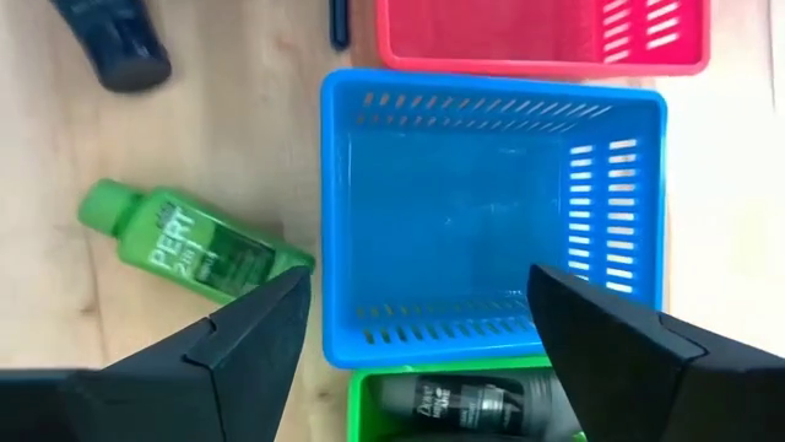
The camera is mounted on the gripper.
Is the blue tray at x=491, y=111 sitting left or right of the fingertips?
Right.
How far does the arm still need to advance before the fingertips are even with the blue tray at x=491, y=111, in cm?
9.5 centimetres.
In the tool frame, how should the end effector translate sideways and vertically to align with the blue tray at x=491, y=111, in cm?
Right 3.5 centimetres, up 3.8 centimetres.
